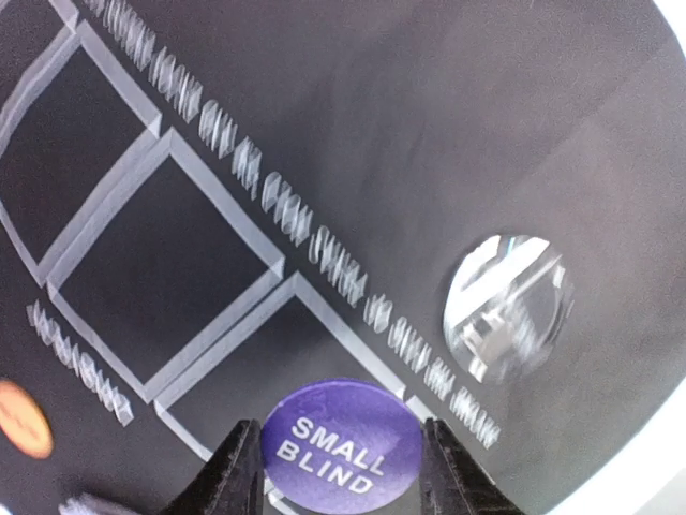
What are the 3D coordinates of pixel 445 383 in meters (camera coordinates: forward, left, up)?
(0.151, -0.047, -0.058)

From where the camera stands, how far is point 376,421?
86 millimetres

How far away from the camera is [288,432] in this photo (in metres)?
0.09

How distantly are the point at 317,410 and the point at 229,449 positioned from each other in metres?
0.02

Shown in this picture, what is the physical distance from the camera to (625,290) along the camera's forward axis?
149 mm

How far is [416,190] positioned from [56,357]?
0.637 feet

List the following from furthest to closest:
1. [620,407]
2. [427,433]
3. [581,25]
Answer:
[620,407], [581,25], [427,433]

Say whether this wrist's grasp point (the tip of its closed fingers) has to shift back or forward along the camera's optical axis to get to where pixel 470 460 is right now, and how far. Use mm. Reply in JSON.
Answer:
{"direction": "back", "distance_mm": 25}

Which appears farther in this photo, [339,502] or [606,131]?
[606,131]

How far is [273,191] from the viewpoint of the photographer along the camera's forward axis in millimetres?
137

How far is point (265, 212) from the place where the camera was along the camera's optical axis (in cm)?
13.8

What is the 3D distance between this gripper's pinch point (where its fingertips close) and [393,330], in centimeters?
6.1

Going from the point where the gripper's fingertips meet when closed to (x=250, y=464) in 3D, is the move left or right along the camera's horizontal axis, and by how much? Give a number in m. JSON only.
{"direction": "left", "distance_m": 0.022}

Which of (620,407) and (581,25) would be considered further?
(620,407)

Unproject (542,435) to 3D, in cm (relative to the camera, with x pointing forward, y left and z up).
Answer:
(16.1, -11.1, -9.9)

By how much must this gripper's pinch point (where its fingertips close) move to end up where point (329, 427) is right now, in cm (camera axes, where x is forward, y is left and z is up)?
(-0.7, 0.3, 0.7)

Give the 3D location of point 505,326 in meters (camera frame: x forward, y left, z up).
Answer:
(0.147, -0.072, -0.032)

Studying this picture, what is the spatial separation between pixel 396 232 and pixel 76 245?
14.1 cm

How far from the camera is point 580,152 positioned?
0.452ft

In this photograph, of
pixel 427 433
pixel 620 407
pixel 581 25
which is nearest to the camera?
pixel 427 433

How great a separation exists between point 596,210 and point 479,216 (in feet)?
0.21

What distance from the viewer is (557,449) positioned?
16.5cm

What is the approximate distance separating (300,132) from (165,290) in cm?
8.5

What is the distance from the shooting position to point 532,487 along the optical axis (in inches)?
6.70

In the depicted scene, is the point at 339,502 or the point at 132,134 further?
the point at 132,134

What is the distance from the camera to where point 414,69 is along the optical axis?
13.0 cm

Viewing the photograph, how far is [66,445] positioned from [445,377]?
0.719 ft
